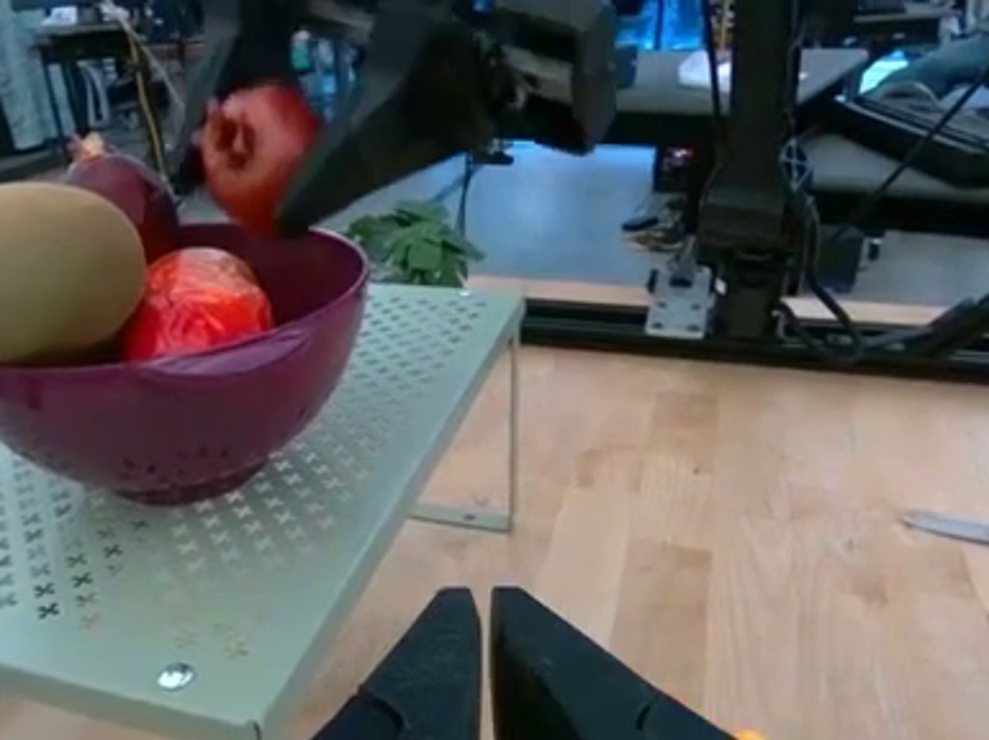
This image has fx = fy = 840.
the dark red round fruit width:
1.3 inches.
distance camera to the dark red round fruit:
9.7 inches.
